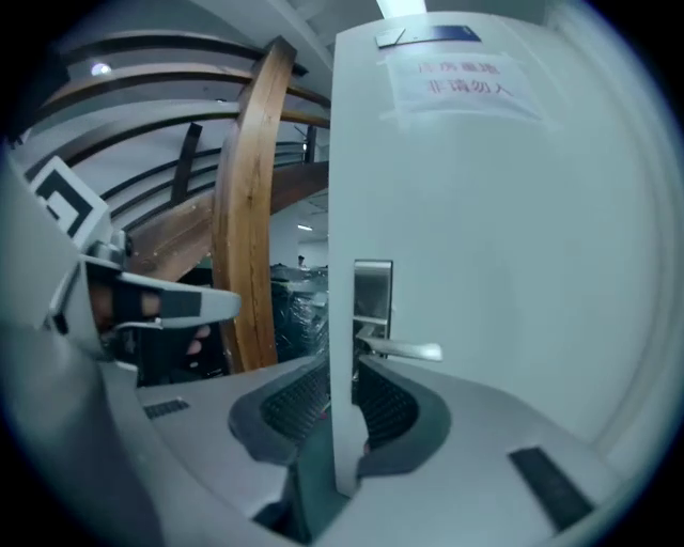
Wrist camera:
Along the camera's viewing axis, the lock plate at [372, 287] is 0.271 m out.
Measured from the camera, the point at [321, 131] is 2.809 m away.
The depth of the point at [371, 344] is 0.220 m.
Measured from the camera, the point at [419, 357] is 0.187 m away.
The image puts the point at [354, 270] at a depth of 0.284 m.
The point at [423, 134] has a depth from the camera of 0.208 m.
